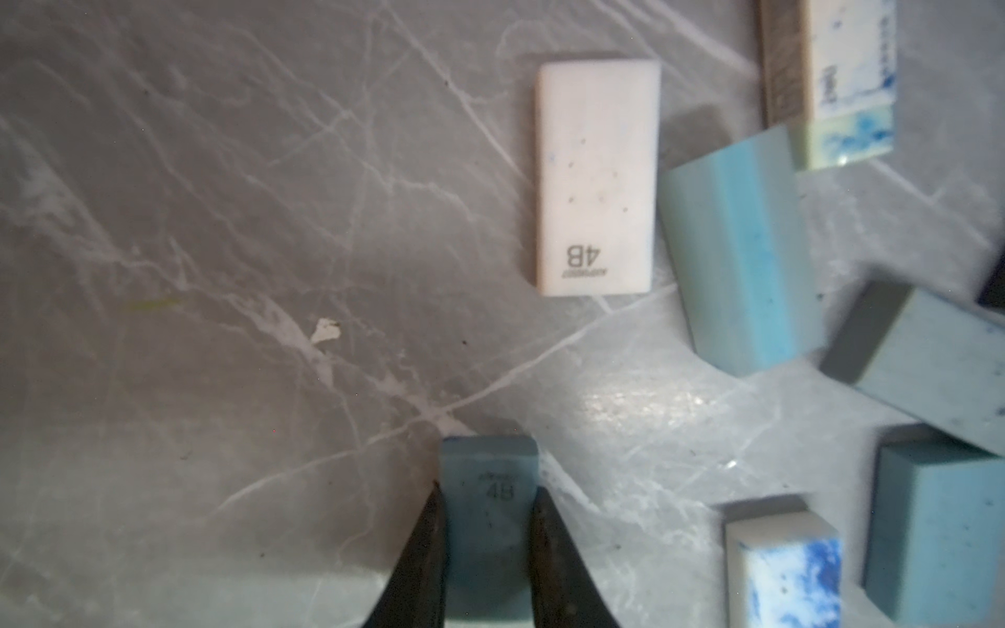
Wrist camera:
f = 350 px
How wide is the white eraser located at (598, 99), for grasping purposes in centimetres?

2.4

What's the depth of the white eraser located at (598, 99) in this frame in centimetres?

7.0

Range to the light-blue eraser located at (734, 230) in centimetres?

7.0

